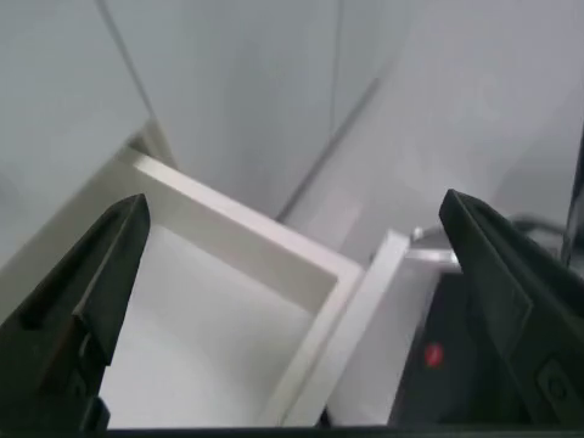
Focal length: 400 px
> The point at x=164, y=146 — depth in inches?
16.2
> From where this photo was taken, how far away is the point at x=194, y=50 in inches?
15.4
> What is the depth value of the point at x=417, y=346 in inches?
22.2
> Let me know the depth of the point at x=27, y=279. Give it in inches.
18.3
